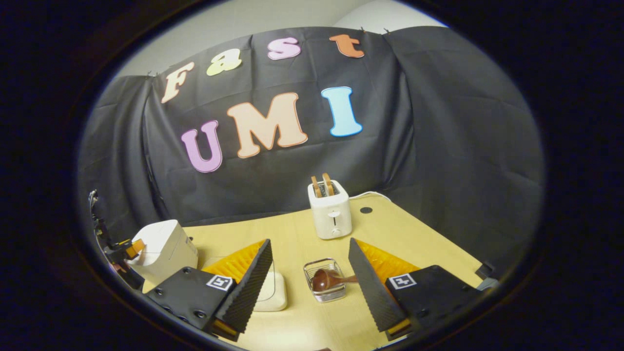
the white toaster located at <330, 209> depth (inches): 17.4
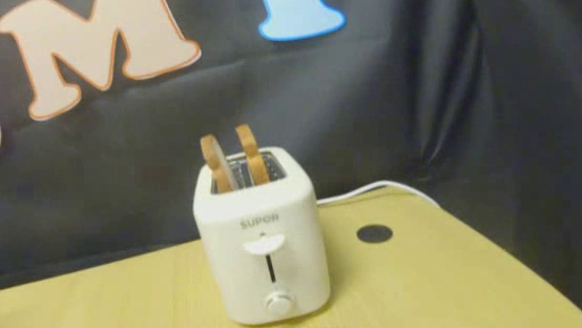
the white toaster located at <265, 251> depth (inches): 11.2
